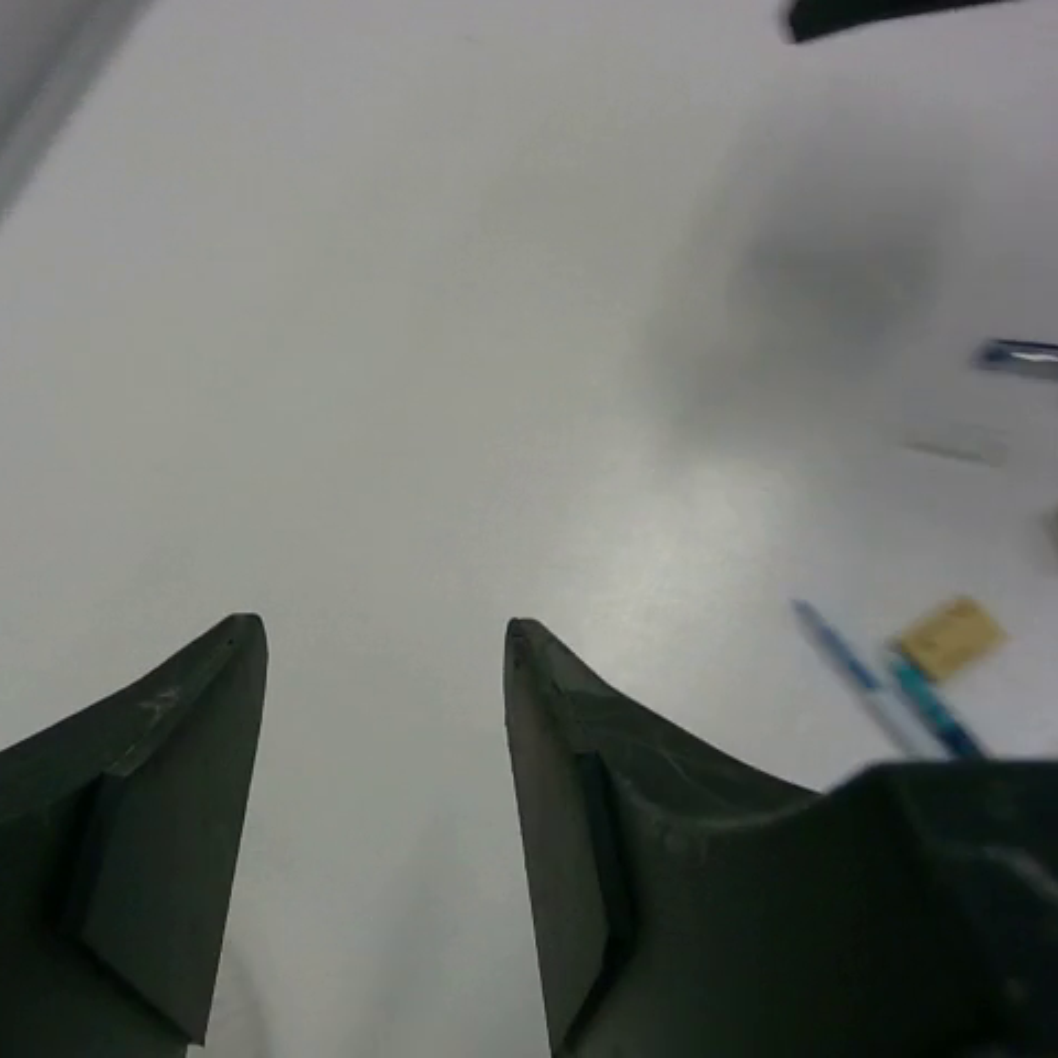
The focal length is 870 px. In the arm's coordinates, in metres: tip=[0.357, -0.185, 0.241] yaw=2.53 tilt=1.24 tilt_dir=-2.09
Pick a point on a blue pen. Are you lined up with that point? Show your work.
Blue pen: at (920, 693)
Spot straight below the gripper: (537, 762)
Offset right in the picture ≈ 0.152 m
Offset up in the picture ≈ 0.022 m
Picture right, in the arm's axes = (cos(yaw), sin(yaw)) = (cos(2.53), sin(2.53)) = (-0.819, 0.574)
Picture up, in the arm's axes = (-sin(yaw), cos(yaw)) = (-0.574, -0.819)
Move = offset right × picture right + offset up × picture up = 0.152 × (-0.819, 0.574) + 0.022 × (-0.574, -0.819) = (-0.137, 0.069) m
Goal = tip + move = (0.357, -0.185) + (-0.137, 0.069) = (0.220, -0.116) m
Distance to move = √((-0.137)² + 0.069²) = 0.153 m
Lined up (within 0.02 m)? 0.153 ≥ 0.02, so no
